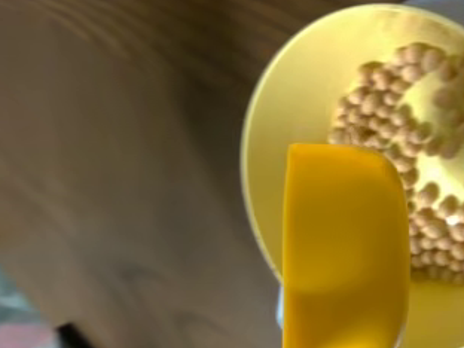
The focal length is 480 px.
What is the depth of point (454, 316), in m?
0.17
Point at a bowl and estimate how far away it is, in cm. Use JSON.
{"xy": [458, 313], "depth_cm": 17.3}
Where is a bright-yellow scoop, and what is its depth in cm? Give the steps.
Pixel: (345, 247)
Edges: (283, 261), (408, 261)
Span in the image = 408 - 283 = 125 px
Actual span ≈ 2.9 cm
Distance = focal length * actual span / span in the image = 480 * 2.9 / 125 = 11.1 cm
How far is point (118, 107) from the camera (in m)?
0.41
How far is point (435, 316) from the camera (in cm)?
18.1
